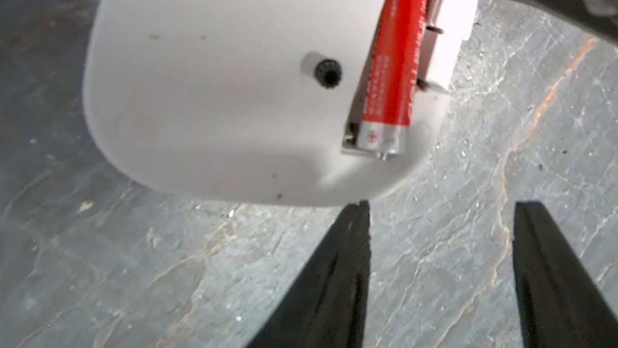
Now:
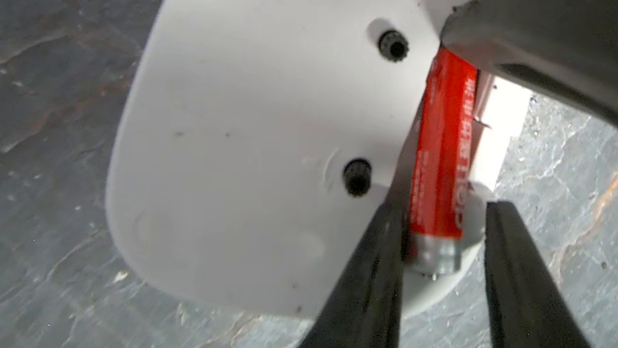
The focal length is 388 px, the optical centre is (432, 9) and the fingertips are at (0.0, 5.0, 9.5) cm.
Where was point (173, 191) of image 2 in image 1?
[154, 91]
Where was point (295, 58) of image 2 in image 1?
out of view
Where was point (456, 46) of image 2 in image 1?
out of view
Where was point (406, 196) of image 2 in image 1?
[367, 93]
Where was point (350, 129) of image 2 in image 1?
[318, 33]
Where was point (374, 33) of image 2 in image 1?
out of view
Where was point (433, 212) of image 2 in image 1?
[390, 106]
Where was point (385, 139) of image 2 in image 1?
[350, 44]
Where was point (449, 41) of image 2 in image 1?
out of view
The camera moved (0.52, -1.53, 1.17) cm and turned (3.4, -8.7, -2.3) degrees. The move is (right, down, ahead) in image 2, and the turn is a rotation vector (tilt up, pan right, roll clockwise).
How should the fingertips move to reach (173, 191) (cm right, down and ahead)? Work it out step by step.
Match in image 1: (154, 91)
Lens distortion: small
With the camera's turn undone = (154, 91) rotated by (-3.4, 8.7, 2.3) degrees = (229, 98)
Parallax in y = 98 - 191 = -93 px
Pixels from centre = 98 - 9 = 89 px
Depth = (focal length * move down - pixels from centre * move ahead) / parallax = (388 * (-1.53) - 89 * 1.17) / (-93) = (-593.64 - 104.13) / (-93) = -697.77 / (-93) = 7.5 cm
Right of the camera ≈ -5.0 cm
Down from the camera ≈ 3.3 cm
From the fingertips = (right, down, depth) - fingertips = (-5.0, 3.3, 7.5) - (0.0, 5.0, 9.5) = (-5.0, -1.7, -2.0) cm
Between the fingers? no
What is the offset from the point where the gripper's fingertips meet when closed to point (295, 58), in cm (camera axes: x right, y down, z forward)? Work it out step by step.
Match in image 1: out of view, so can't triangulate
Depth ≈ 8.4 cm
Right of the camera = (x - centre x) * depth / focal length = (295 - 432) * 8.4 / 388 = -3.0 cm
Down from the camera = (y - centre y) * depth / focal length = (58 - 9) * 8.4 / 388 = 1.1 cm
From the fingertips = (right, down, depth) - fingertips = (-3.0, 1.1, 8.4) - (0.0, 5.0, 9.5) = (-3.0, -3.9, -1.1) cm
Between the fingers? no
